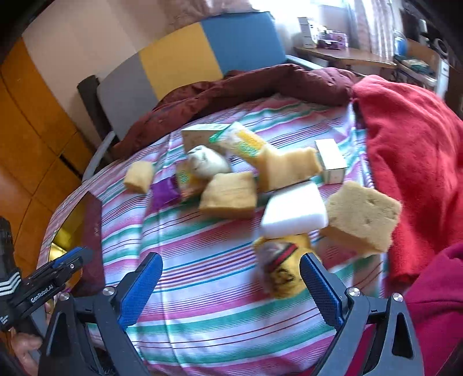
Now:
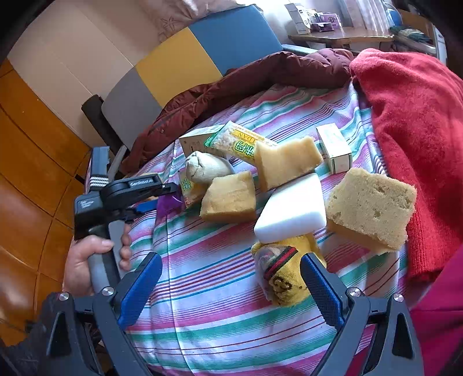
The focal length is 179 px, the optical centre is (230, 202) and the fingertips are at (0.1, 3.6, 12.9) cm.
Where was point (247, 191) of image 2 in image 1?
[248, 189]
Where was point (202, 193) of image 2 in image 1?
[201, 187]
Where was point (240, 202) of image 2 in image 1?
[240, 199]
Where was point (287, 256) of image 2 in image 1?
[290, 251]
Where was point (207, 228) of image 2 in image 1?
[203, 221]
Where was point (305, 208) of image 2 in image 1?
[310, 210]
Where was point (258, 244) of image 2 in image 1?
[262, 239]
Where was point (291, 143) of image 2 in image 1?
[295, 151]
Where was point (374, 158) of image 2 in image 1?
[364, 174]
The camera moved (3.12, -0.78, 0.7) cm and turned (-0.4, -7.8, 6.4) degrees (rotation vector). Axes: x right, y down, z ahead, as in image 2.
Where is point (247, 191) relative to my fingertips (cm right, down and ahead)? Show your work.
Match in image 1: (248, 189)
Lens distortion: small
With the camera's turn undone = (248, 189) rotated by (0.4, 7.8, -6.4) degrees = (271, 184)
Disparity in x = 271 − 247 = 24 px
Pixels from centre = 271 − 230 = 41 px
Depth = (focal length × move right − pixels from centre × move ahead) / disparity = (179 × 3.12 − 41 × 0.7) / 24 = (558.48 − 28.7) / 24 = 529.78 / 24 = 22.1 cm
Right of the camera = (x − centre x) × depth / focal length = (247 − 230) × 22.1 / 179 = 2.1 cm
Down from the camera = (y − centre y) × depth / focal length = (191 − 202) × 22.1 / 179 = -1.4 cm
Offset = (right, down, depth) − fingertips = (2.1, -1.4, 22.1) − (0.1, 3.6, 12.9) = (2.0, -5.0, 9.2) cm
Between the fingers? no
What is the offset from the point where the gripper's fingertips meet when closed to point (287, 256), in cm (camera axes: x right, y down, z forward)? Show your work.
Match in image 1: (290, 251)
Lens distortion: small
With the camera's turn undone = (290, 251) rotated by (0.4, 7.8, -6.4) degrees = (324, 244)
Disparity in x = 324 − 287 = 37 px
Pixels from centre = 324 − 230 = 94 px
Depth = (focal length × move right − pixels from centre × move ahead) / disparity = (179 × 3.12 − 94 × 0.7) / 37 = (558.48 − 65.8) / 37 = 492.68 / 37 = 13.3 cm
Right of the camera ≈ 4.6 cm
Down from the camera ≈ 4.3 cm
Offset = (right, down, depth) − fingertips = (4.6, 4.3, 13.3) − (0.1, 3.6, 12.9) = (4.5, 0.7, 0.4) cm
Between the fingers? maybe
